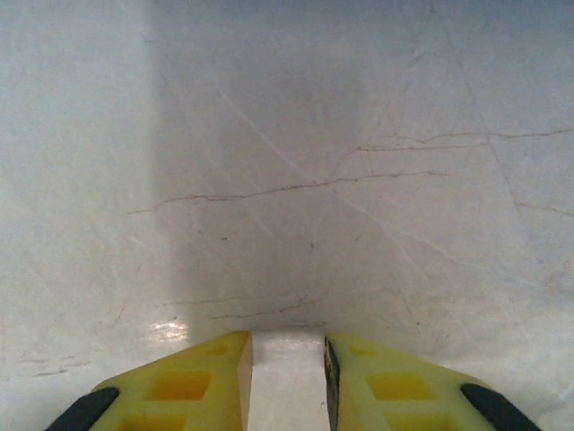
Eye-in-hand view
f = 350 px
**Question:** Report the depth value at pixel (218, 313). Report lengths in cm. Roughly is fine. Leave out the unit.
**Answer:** 9

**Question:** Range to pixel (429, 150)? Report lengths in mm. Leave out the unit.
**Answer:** 79

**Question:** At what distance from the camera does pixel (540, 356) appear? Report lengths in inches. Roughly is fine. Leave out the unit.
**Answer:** 4

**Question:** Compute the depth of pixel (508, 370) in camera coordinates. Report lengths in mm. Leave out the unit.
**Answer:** 94

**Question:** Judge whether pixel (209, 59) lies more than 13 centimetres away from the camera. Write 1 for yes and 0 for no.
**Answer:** 0

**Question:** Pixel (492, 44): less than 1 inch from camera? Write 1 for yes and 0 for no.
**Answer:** 0

